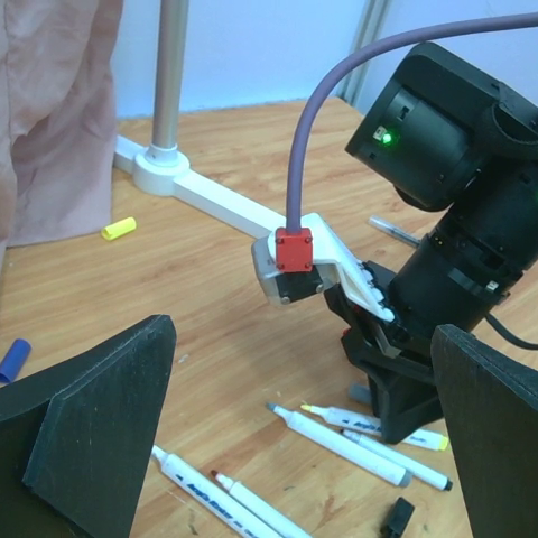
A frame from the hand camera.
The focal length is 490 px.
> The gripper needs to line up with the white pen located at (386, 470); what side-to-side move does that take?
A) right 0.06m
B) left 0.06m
A) right 0.06m
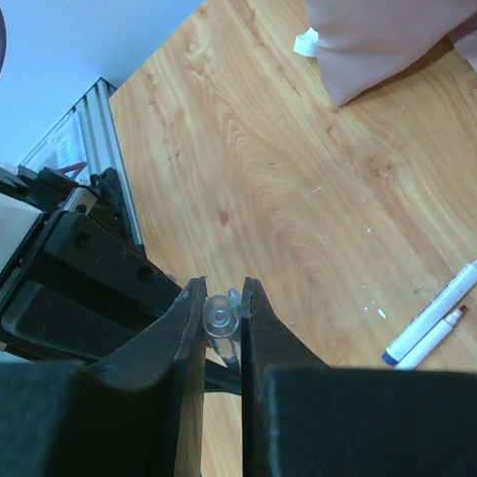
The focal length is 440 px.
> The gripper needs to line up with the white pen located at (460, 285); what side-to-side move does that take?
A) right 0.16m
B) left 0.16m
A) right 0.16m
